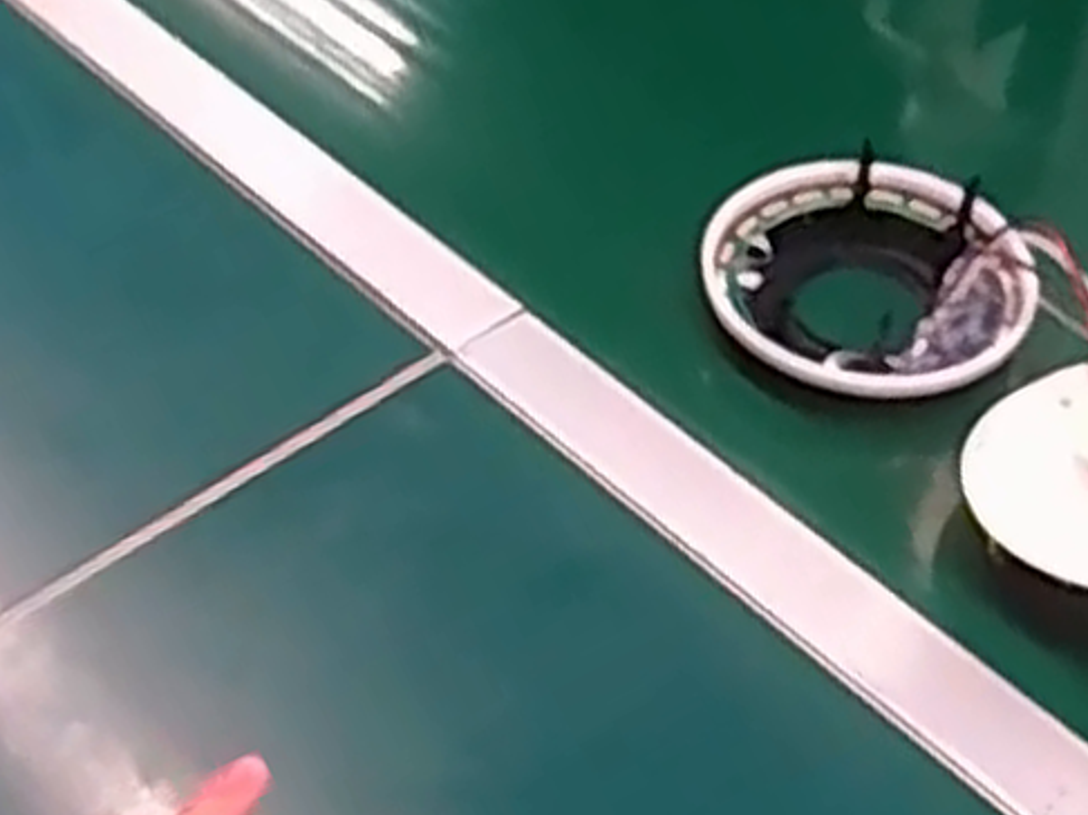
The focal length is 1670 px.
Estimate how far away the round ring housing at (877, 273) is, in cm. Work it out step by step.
Opposite edges: (698, 277), (1039, 277)
Real span ≈ 14.2 cm
Span in the image = 1039 - 698 = 341 px
Depth = focal length · real span / span in the image = 1670 · 14.2 / 341 = 69.5 cm
